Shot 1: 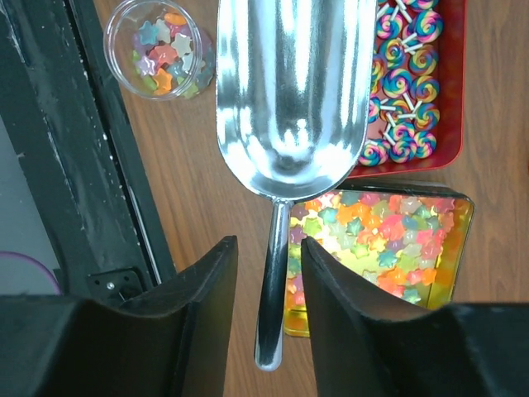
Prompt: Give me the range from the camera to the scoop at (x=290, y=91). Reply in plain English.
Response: Roughly 11.9 centimetres from the viewpoint.

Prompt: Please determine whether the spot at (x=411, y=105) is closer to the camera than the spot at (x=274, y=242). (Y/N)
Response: N.

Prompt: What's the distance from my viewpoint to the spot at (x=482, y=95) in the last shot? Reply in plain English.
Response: Close to 31.6 centimetres.

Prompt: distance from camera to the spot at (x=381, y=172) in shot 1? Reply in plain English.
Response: About 30.1 centimetres.

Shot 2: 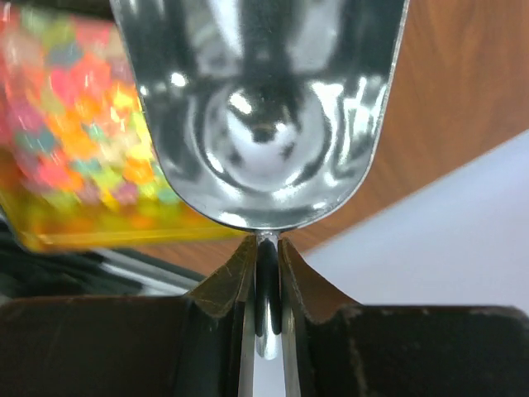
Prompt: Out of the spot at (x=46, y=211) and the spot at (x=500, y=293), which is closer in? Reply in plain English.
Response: The spot at (x=46, y=211), by the look of it.

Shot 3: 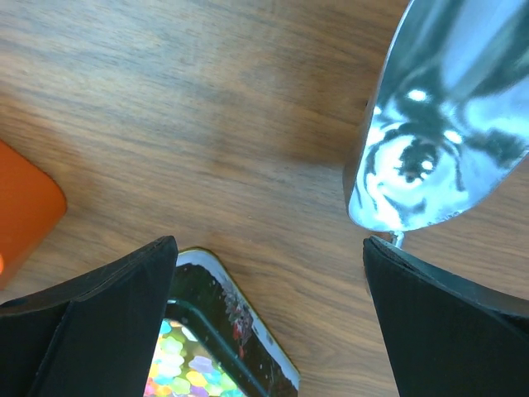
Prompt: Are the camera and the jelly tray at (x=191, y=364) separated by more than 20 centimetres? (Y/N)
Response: Y.

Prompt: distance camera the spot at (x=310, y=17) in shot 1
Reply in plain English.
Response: 11.2 centimetres, roughly.

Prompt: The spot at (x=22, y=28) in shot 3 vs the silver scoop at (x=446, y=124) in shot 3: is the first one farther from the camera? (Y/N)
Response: Y.

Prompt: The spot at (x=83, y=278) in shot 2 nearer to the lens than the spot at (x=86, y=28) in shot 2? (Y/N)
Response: N.

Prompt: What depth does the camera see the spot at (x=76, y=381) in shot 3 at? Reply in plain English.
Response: 7.6 centimetres, roughly.

